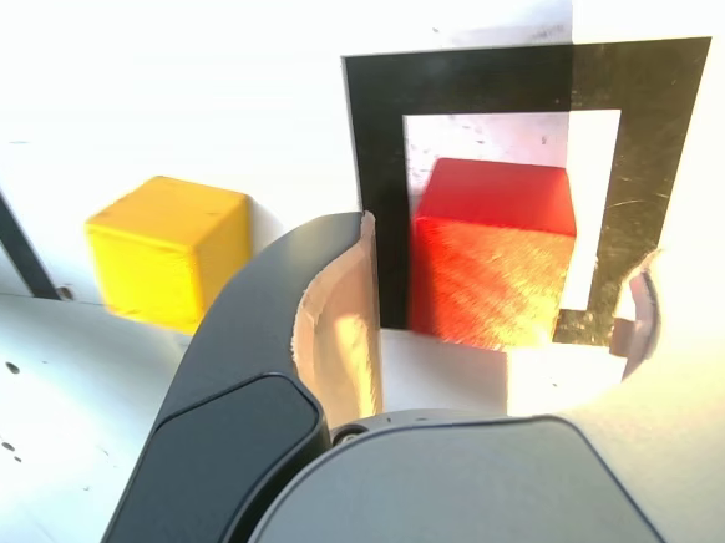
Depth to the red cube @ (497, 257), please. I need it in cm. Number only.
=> 11.6
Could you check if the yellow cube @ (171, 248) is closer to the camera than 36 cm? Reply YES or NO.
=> YES
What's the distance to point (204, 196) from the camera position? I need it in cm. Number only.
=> 17.9
